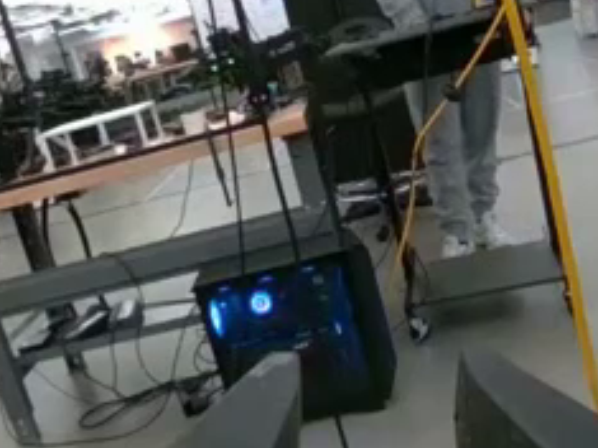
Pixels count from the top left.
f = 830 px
**Question:** How far back from the lens is point (110, 281)?
**Answer:** approximately 8.1 feet

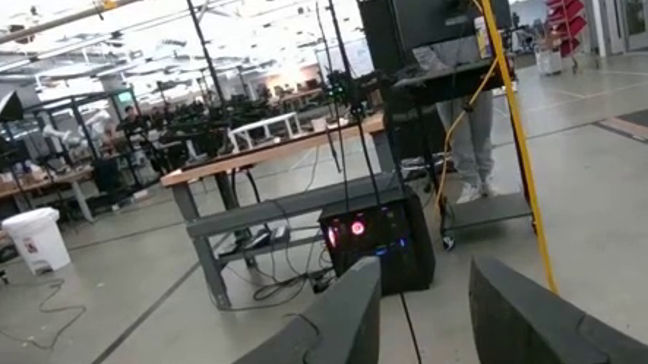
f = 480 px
**Question:** How far back from the lens is point (525, 217)?
**Answer:** approximately 8.7 feet

